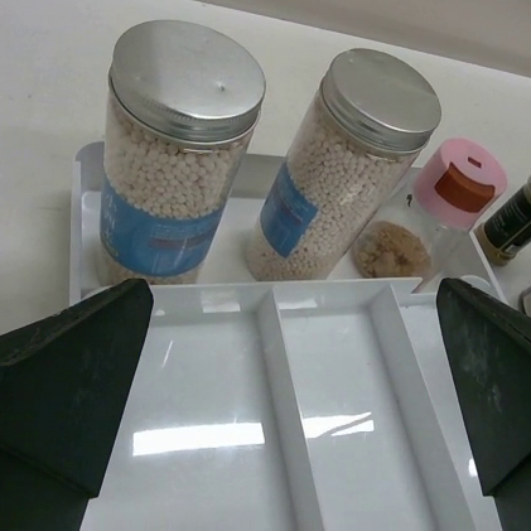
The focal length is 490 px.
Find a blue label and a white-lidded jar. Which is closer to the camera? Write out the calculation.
Blue label: at (286, 215), depth ~ 26.9 cm
White-lidded jar: at (186, 86), depth ~ 17.9 cm
Depths: 17.9 < 26.9
Closer: white-lidded jar
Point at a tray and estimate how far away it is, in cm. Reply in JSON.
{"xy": [225, 266], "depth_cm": 31.6}
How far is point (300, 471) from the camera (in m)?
0.243
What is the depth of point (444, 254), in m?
0.325
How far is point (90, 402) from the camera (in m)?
0.112
